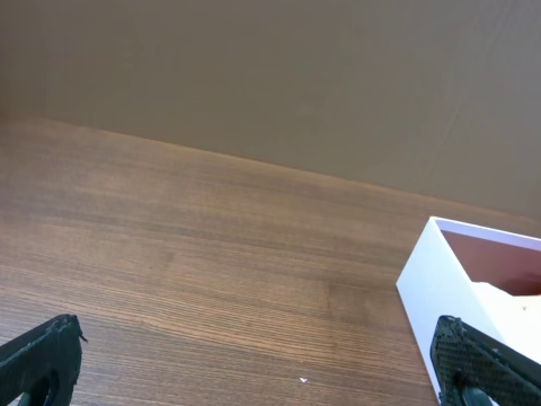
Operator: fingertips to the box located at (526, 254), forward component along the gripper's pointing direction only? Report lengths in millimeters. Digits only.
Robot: 239
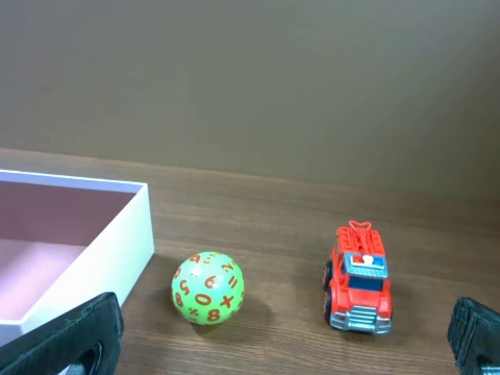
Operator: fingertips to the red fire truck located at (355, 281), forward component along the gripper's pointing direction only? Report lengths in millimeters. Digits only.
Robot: 168
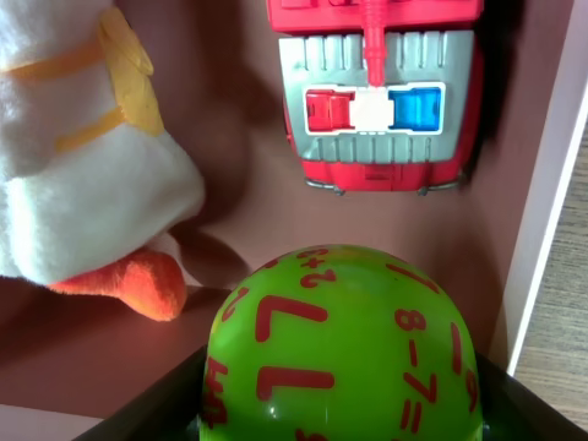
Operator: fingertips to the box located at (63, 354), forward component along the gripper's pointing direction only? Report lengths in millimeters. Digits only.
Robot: 46
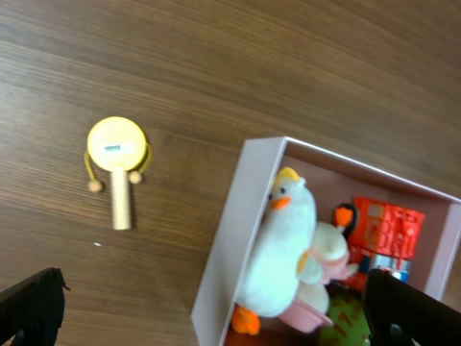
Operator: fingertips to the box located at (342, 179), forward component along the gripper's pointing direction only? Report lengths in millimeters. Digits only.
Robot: 241
